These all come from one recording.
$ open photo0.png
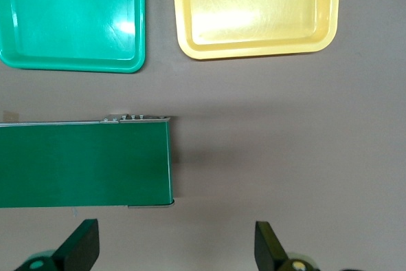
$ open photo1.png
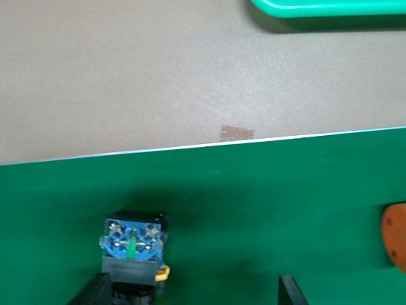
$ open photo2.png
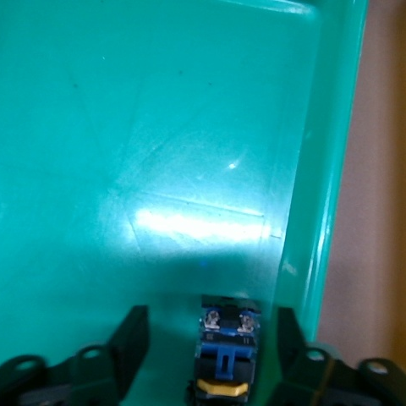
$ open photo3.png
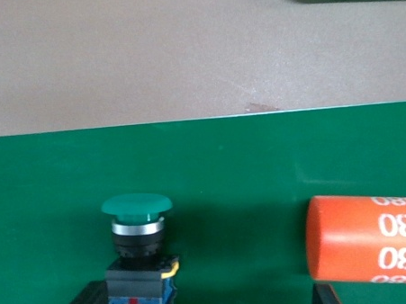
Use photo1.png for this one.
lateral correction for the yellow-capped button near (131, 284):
left
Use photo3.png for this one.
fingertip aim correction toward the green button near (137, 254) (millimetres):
left 43, up 8
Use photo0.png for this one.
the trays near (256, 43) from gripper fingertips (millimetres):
382
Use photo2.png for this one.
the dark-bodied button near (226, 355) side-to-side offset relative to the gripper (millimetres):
right 6
